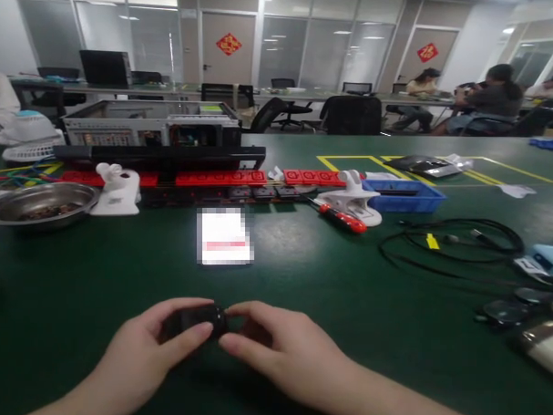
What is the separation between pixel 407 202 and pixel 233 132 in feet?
1.42

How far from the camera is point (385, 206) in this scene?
607mm

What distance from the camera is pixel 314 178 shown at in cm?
63.6

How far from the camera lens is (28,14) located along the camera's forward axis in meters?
3.58

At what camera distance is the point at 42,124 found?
0.69 m

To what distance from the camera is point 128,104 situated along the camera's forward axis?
0.92 metres

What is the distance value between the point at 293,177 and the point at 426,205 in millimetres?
283

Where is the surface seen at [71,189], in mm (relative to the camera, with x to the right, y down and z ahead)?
(-373, -43, 489)

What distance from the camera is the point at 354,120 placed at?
71.92 inches

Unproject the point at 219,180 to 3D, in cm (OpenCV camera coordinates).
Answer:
(-12.3, -7.9, 60.0)

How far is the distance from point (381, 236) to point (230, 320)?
0.33m

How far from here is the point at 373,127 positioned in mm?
1837

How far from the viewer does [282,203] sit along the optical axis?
2.013 ft

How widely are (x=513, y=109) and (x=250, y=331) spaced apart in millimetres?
4392

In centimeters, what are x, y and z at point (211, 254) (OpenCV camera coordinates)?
(-9.5, 8.8, 42.7)

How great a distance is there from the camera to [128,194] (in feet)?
1.72
